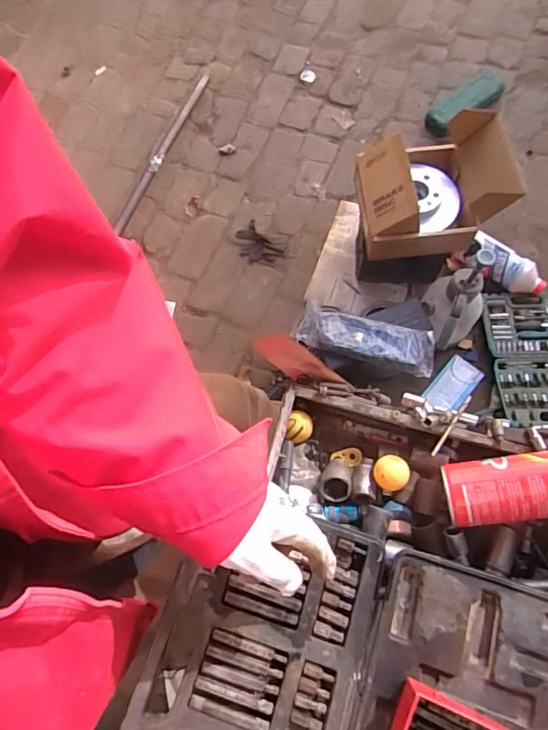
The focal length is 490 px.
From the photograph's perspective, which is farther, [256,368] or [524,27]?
[524,27]

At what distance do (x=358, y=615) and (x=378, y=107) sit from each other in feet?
5.444

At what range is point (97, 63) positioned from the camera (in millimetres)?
1707

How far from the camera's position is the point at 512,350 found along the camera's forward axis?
4.216 ft

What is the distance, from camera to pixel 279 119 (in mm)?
1642

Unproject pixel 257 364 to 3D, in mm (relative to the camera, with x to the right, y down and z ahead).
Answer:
(-44, -1, 1353)

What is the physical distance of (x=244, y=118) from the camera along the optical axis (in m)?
1.660

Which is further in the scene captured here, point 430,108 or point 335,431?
point 430,108

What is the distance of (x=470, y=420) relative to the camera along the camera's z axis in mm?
551

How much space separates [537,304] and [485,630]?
109.3 centimetres

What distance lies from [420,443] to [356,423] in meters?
0.080

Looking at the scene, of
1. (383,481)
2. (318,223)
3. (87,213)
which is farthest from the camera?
(318,223)

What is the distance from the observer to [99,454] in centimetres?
32.3

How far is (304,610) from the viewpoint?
0.472 m

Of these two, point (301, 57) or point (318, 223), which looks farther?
point (301, 57)

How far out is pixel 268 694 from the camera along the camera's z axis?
451mm

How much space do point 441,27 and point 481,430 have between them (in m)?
1.866

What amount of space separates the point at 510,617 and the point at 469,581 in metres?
0.046

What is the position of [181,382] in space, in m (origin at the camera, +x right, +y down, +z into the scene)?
(-0.067, 0.013, 0.359)

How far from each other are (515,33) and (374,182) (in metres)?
1.093

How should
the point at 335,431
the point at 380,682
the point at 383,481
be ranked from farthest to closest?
the point at 335,431, the point at 383,481, the point at 380,682

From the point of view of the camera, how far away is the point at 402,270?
1.378 metres

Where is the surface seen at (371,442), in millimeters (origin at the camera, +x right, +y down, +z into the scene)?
(119, 95, 604)
